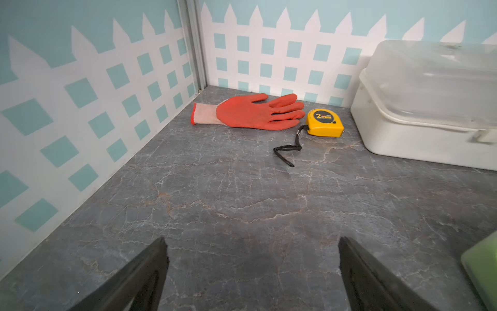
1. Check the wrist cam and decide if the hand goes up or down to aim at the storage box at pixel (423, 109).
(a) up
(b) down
a
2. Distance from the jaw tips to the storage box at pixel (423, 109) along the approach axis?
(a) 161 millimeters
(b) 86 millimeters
a
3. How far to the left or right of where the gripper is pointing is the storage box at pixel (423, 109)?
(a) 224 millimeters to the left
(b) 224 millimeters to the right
b
